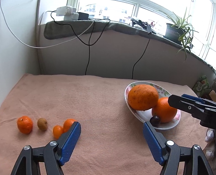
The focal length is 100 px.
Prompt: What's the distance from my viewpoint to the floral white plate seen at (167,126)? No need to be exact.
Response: Around 19 centimeters.

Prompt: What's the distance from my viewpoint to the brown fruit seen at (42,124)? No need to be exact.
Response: Around 16 centimeters.

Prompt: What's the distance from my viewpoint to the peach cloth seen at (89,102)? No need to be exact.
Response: Around 26 centimeters.

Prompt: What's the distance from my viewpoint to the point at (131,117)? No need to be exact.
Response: Around 24 centimeters.

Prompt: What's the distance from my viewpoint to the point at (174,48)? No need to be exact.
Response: Around 46 centimeters.

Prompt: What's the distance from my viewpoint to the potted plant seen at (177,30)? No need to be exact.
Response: Around 41 centimeters.

